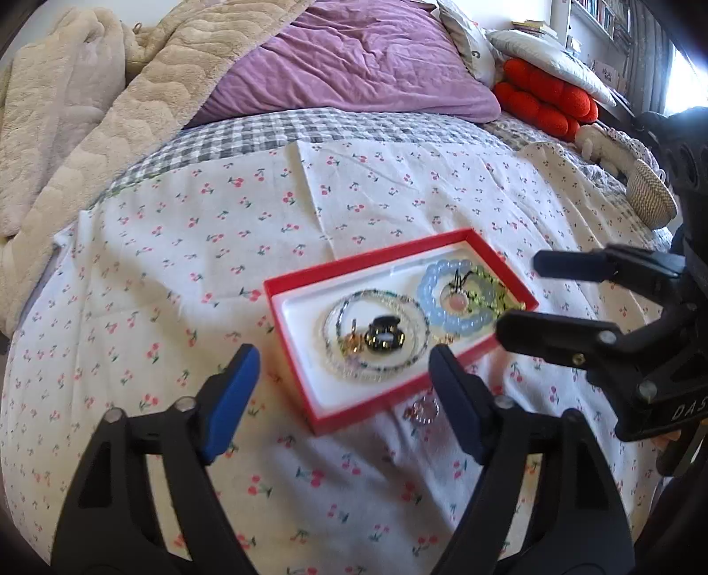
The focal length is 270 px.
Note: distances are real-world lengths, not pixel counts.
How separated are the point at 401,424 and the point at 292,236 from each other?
193mm

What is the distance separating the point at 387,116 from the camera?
451 millimetres

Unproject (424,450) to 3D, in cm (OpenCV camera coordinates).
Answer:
(5.4, 11.3, 14.8)

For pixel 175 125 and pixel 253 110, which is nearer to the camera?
pixel 175 125

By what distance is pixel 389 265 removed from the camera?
7.82 inches

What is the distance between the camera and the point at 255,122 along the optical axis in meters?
0.371

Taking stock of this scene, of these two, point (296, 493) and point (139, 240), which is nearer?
point (296, 493)

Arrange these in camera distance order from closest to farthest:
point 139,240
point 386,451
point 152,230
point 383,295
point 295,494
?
point 295,494 < point 386,451 < point 383,295 < point 139,240 < point 152,230

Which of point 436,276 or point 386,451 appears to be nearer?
point 386,451

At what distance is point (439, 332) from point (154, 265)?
0.798 ft

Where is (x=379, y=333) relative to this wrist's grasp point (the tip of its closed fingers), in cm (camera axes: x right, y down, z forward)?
(2.1, -0.4, 2.3)

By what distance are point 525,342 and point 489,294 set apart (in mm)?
112

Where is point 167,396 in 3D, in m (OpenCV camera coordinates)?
(-0.127, 0.085, 0.154)

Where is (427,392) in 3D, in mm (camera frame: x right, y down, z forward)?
(60, 81, 175)

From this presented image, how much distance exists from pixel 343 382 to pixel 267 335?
8.0 centimetres

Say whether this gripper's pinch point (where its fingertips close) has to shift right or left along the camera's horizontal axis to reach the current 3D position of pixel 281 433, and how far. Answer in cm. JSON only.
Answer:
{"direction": "left", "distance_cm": 3.8}

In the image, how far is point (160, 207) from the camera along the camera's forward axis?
261 millimetres

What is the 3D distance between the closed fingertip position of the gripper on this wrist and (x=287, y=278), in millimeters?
62

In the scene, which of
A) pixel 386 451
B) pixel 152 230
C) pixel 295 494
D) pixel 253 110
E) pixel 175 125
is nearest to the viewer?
pixel 295 494

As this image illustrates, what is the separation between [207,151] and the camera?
0.311 meters

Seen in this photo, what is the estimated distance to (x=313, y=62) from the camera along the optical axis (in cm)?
43.6

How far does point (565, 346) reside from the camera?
6.9cm

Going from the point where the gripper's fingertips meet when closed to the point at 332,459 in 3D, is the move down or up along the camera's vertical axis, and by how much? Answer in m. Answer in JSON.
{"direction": "down", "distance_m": 0.078}

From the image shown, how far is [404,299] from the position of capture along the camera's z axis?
18.5 cm

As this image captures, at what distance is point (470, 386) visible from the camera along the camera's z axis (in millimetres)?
80

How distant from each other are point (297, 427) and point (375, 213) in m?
0.225

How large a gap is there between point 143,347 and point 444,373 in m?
0.219
